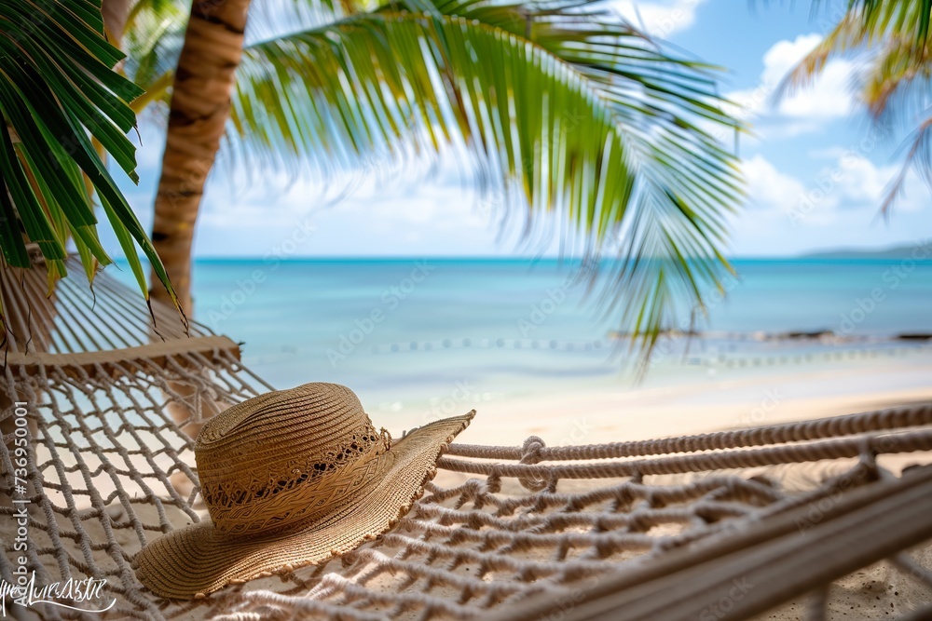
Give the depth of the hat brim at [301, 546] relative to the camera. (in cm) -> 96.5 centimetres
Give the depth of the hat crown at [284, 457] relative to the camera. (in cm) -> 96.8 centimetres
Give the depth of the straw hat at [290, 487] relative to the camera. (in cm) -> 97.6 centimetres
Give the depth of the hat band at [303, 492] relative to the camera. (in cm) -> 98.3 centimetres
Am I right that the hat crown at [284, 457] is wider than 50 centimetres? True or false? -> false
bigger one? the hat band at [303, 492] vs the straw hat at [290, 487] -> the straw hat
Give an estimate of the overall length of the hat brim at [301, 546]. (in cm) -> 37.8 centimetres
